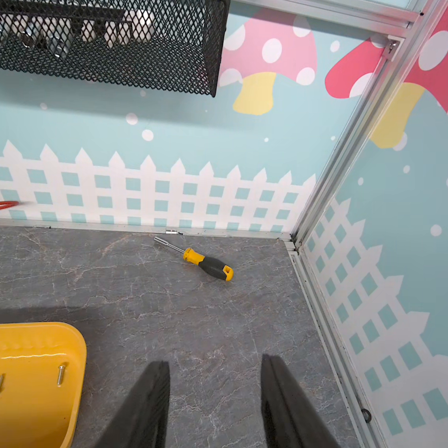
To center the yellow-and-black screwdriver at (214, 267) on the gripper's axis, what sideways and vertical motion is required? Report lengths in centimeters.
left by 0.6, down by 21.7
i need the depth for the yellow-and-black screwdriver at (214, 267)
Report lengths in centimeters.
53.9
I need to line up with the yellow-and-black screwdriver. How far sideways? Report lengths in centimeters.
left by 0.6
